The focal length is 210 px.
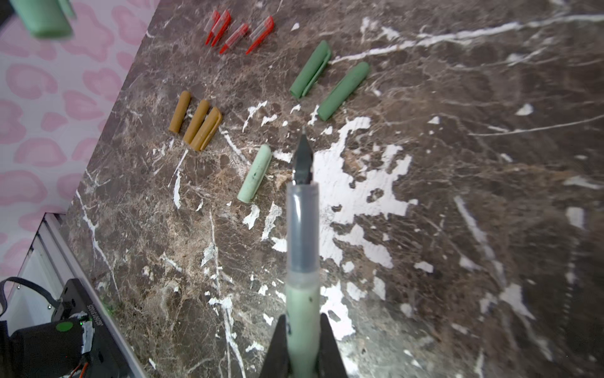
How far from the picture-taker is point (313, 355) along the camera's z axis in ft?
0.226

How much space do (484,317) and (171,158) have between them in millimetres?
364

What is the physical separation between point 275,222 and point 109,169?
363mm

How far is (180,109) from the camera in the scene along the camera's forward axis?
30.2cm

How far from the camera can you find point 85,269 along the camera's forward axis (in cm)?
34.3

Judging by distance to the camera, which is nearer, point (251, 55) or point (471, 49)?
point (471, 49)

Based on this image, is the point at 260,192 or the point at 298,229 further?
the point at 260,192

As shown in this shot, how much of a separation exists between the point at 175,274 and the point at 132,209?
0.140 meters

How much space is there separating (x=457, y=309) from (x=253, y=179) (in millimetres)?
187

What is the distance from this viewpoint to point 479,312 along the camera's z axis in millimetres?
133

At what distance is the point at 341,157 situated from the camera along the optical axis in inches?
7.62

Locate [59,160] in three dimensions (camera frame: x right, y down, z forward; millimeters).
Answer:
(-504, -57, 443)

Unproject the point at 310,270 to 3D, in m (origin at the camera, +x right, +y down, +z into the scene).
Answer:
(0.003, 0.024, 0.066)

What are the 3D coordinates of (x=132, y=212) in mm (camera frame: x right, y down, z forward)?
(-251, 33, 317)

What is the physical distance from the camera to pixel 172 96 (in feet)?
1.097

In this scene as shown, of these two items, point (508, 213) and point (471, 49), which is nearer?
point (508, 213)

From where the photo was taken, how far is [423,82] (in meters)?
0.176

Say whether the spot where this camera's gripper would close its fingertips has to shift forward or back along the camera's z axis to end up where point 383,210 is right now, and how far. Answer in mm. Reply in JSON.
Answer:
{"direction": "forward", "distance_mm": 75}

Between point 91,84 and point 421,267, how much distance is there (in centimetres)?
65.6

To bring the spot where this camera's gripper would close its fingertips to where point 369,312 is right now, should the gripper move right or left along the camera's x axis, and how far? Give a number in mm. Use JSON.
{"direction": "right", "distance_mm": 53}

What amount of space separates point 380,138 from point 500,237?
0.103 m

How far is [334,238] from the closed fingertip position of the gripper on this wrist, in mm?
92

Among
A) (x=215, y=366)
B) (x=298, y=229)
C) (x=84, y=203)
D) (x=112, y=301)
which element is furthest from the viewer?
(x=84, y=203)

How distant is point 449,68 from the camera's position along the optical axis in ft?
0.556

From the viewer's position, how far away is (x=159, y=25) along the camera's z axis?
40.5cm

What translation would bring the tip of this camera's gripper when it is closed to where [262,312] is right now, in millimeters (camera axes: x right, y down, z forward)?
(-34, 56, 102)

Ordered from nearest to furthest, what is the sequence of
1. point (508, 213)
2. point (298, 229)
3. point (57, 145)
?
point (298, 229), point (508, 213), point (57, 145)
